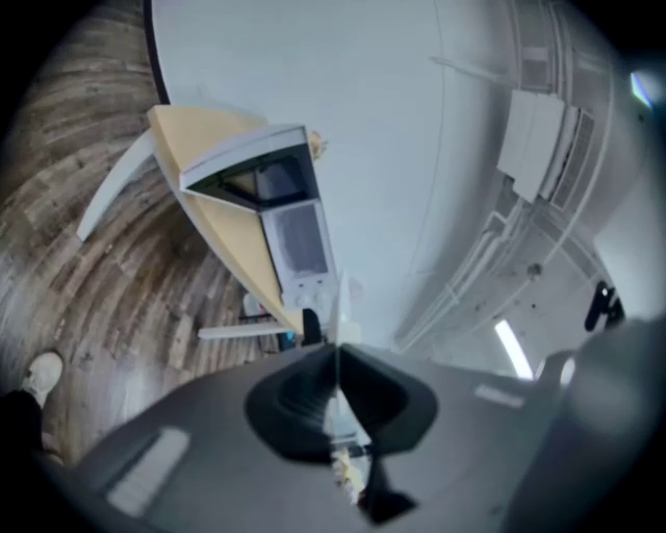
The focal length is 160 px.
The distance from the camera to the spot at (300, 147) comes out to 207 millimetres.
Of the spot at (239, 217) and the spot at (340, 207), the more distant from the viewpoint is the spot at (340, 207).
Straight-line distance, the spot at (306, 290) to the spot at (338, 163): 1002 millimetres.
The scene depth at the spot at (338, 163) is 1073 millimetres.
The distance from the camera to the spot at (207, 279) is 1020 millimetres.
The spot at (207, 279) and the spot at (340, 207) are 1263 millimetres apart.
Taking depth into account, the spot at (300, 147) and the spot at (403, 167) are 1328 millimetres apart.
